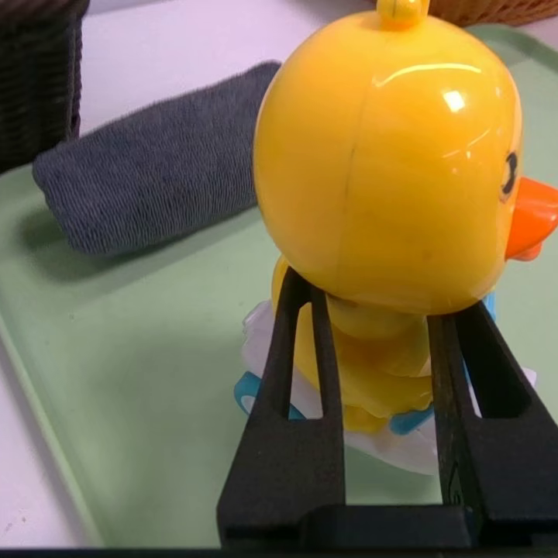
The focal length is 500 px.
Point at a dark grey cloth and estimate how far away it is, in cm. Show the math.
Location: (146, 180)
Edge pixels: (150, 106), (199, 228)
Size in pixels = √((199 − 150)² + (228 − 106)²) = 131 px
Physical size ≈ 5.4 cm
Distance = focal length × physical size ÷ size in pixels = 500 × 5.4 ÷ 131 = 20.6 cm
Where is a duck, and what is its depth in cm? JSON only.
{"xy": [405, 208], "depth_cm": 9.5}
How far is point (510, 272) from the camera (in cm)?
23.3
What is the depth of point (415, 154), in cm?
9.2
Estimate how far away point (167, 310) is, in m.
0.203
